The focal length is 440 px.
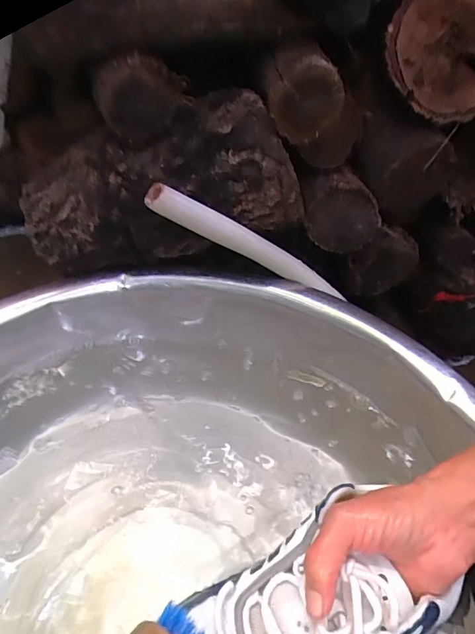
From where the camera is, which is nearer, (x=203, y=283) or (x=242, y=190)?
(x=242, y=190)

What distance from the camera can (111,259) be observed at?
0.484 metres

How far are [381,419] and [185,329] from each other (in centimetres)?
24.2

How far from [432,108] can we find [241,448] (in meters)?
0.384

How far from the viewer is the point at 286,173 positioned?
1.401 ft

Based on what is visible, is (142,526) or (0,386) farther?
(0,386)

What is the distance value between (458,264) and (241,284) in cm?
31.7

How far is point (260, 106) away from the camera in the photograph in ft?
1.368

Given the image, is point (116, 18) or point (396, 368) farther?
point (396, 368)

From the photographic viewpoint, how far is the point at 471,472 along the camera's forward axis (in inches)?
11.22

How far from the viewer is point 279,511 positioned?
38.4 cm

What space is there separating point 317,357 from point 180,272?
18.2 centimetres

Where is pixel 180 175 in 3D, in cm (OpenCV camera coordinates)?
(-5.5, -13.5, 42.1)

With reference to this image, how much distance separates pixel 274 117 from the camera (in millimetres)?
405

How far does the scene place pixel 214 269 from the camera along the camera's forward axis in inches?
20.01

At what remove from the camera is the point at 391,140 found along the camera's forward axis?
1.480 ft

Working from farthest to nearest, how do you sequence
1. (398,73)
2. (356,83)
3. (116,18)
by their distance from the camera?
(356,83) → (398,73) → (116,18)

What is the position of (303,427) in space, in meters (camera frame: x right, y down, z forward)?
(0.068, 0.113, 0.452)

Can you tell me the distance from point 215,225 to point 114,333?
0.197 metres

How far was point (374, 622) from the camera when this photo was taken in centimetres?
26.5

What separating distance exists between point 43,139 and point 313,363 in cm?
52.5

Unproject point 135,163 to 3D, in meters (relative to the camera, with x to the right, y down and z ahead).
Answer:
(-0.098, -0.149, 0.427)

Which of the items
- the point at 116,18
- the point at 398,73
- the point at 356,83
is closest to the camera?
the point at 116,18
